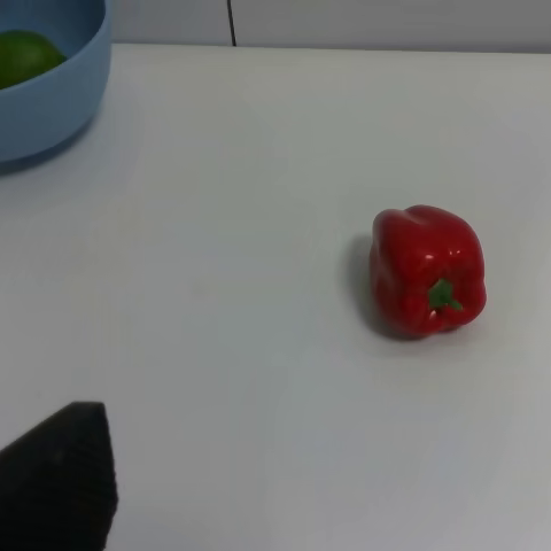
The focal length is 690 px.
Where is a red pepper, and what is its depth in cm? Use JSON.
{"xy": [427, 269], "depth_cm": 41.9}
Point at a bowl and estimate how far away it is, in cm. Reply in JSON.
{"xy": [45, 109], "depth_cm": 48.5}
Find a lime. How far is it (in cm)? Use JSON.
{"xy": [26, 54], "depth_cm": 51.8}
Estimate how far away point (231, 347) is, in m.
0.45
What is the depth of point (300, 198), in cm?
53.3
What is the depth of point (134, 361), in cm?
43.8
